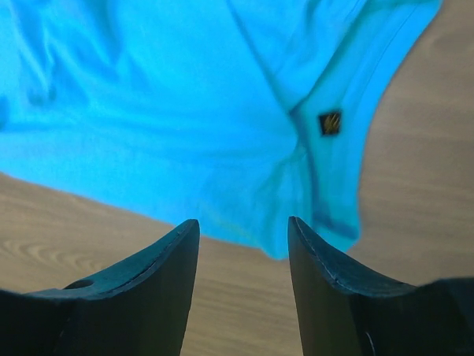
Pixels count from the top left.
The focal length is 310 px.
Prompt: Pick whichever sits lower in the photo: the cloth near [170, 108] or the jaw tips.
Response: The jaw tips

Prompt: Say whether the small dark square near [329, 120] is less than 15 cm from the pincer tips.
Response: Yes

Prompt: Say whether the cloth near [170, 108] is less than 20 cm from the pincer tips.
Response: Yes

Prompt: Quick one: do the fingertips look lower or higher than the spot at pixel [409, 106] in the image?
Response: Lower

